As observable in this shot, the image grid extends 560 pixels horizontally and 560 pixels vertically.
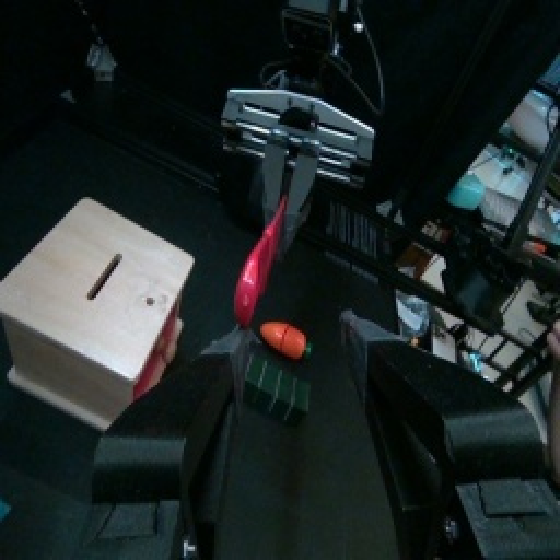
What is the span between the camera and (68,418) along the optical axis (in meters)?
0.409

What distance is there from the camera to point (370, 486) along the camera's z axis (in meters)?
0.512

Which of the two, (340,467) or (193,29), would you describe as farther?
(193,29)

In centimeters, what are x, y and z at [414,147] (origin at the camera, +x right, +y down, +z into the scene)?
(36.3, -27.6, 92.7)

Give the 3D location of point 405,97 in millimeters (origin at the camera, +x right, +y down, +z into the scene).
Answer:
(315, -352, 861)

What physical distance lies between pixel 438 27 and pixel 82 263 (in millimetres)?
816

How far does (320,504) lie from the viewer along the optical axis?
0.472 m

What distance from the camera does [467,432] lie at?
7.3 centimetres

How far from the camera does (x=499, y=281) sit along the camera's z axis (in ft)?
2.700

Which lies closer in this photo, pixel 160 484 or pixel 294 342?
pixel 160 484

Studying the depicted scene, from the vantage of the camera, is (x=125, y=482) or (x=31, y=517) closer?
(x=125, y=482)

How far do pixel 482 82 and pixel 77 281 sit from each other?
0.916m

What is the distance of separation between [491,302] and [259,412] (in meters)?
0.653

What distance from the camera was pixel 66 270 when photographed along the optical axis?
0.376 m

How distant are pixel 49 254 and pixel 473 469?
0.430 meters

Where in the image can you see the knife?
(263, 254)

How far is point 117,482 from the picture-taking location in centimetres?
6.8

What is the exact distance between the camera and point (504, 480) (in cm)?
7.2
